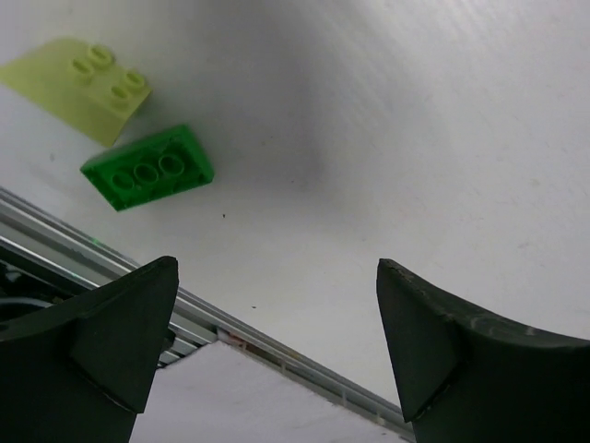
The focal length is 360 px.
> If I crop a thin strip at a time from the left side, which of the green lego at 167,163 or the pale yellow-green lego at 72,77 stays in the picture longer? Format: JSON
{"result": "the green lego"}
> Starting at the green lego at 167,163 in the picture, which horizontal direction leads toward the pale yellow-green lego at 72,77, right or left? Format: JSON
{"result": "left"}
